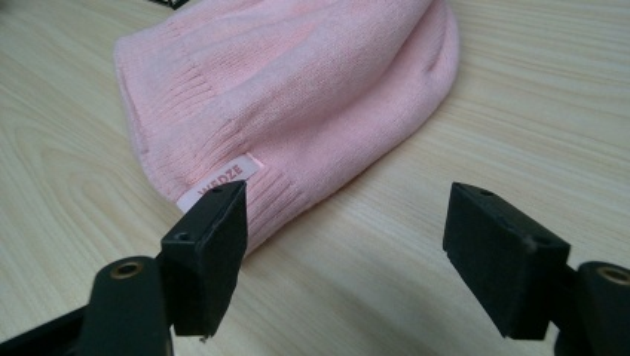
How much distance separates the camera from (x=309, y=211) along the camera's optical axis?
15.3 cm

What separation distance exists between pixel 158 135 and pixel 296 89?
0.071 m

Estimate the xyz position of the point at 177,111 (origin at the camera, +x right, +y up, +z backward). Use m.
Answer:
(-0.068, 0.033, -0.160)

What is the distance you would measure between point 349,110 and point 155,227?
4.49 inches

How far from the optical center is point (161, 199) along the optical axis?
0.171 meters

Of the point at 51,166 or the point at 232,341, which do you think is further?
the point at 51,166

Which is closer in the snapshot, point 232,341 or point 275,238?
point 232,341

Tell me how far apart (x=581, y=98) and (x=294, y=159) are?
14.8 cm

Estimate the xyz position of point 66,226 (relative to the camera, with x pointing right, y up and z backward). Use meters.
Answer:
(-0.134, -0.026, -0.173)

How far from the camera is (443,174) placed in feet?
0.498

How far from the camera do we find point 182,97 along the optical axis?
16.4 cm

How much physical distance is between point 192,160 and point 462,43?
17.4cm

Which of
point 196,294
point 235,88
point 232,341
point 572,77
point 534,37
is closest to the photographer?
point 196,294

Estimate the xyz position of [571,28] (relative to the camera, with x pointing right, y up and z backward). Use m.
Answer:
(0.152, 0.088, -0.189)

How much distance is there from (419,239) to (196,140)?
0.105 metres

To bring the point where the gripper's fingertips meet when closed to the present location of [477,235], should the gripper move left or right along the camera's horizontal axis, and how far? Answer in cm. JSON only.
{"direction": "right", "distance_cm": 3.2}

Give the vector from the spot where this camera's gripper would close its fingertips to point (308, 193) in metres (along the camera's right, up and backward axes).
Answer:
(-0.012, 0.000, -0.030)

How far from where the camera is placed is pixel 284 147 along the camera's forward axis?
145 mm

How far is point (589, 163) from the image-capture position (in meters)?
0.142

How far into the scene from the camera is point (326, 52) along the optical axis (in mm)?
146

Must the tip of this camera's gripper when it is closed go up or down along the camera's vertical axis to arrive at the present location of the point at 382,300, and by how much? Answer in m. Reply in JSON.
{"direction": "down", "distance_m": 0.042}

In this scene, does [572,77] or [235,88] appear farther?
[572,77]

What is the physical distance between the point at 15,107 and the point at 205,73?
185 millimetres

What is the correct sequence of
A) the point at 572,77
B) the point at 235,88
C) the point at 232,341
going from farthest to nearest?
the point at 572,77, the point at 235,88, the point at 232,341

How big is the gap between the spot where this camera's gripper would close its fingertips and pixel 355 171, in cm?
4.2

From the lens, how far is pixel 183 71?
17.3 cm

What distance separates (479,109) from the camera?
169 mm
